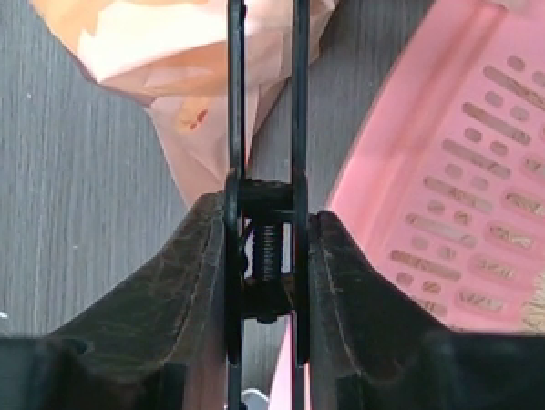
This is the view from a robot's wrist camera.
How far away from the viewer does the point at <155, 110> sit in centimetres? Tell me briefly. In this image, the depth of the point at <155, 110> is roughly 30.3 cm.
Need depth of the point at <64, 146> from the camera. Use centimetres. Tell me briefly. The point at <64, 146> appears at a camera distance of 34.4 cm.
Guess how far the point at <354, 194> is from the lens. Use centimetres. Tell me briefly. The range from the camera to the point at <354, 194> is 24.0 cm.
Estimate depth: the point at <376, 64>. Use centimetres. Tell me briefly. The point at <376, 64> has a depth from the camera of 31.8 cm.
